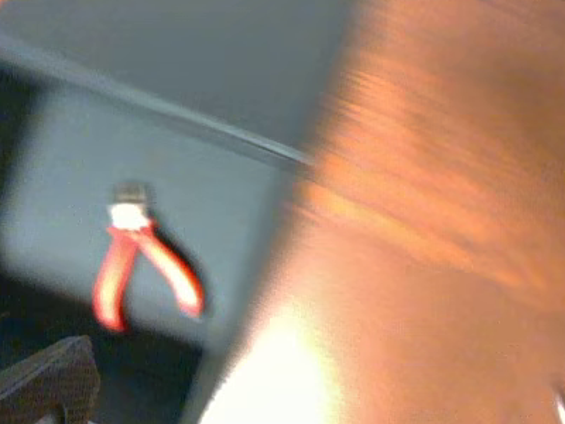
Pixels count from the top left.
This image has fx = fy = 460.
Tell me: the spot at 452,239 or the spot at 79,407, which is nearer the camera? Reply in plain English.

The spot at 452,239 and the spot at 79,407 differ in depth, and the closer of them is the spot at 79,407.

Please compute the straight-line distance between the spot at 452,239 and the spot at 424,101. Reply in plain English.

A straight line from the spot at 452,239 to the spot at 424,101 would be 104 millimetres long.

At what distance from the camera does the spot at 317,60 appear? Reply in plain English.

The z-distance from the camera to the spot at 317,60 is 333 millimetres.

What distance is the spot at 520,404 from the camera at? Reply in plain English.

From the viewpoint of this photo, the spot at 520,404 is 330 millimetres away.

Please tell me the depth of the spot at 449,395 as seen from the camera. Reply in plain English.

The spot at 449,395 appears at a camera distance of 333 millimetres.

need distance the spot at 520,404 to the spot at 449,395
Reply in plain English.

Measured point to point, the spot at 520,404 and the spot at 449,395 are 54 millimetres apart.

